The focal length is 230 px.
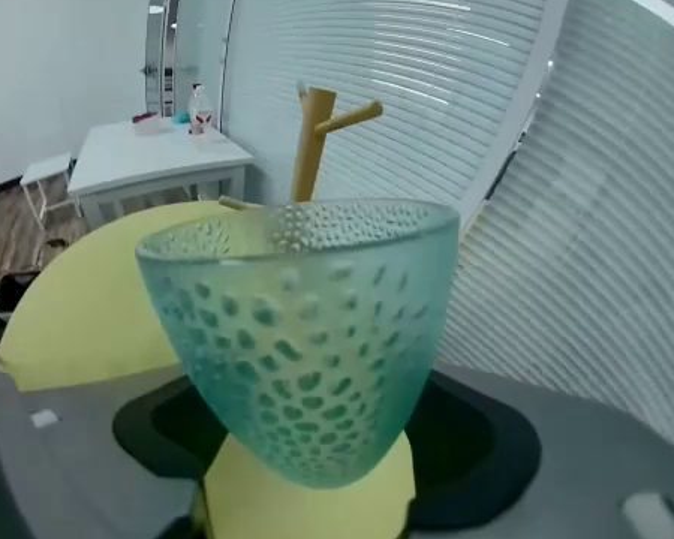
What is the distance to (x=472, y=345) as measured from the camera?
492 millimetres

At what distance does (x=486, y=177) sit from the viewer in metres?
0.327

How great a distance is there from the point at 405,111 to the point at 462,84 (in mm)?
128

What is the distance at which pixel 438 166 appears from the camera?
40.8 centimetres

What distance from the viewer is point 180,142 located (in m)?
0.673

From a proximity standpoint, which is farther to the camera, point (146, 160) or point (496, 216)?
point (146, 160)

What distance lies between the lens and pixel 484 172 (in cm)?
32.6

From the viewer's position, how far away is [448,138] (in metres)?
0.370

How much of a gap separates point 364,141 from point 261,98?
480mm

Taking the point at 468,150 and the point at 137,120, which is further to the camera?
the point at 137,120

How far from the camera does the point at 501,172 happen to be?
1.055 ft

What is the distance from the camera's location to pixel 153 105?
153.7 centimetres

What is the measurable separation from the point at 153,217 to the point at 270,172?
46.0cm

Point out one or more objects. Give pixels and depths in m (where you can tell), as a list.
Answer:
- dimpled green cup (297,336)
- mug tree (316,147): 0.160 m

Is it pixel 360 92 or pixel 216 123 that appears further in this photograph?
pixel 216 123

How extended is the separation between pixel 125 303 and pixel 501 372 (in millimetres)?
782

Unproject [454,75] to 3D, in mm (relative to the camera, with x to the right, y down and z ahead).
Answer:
(225, -351, 306)

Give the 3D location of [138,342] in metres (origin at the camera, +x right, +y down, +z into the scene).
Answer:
(-0.294, 0.117, 0.265)
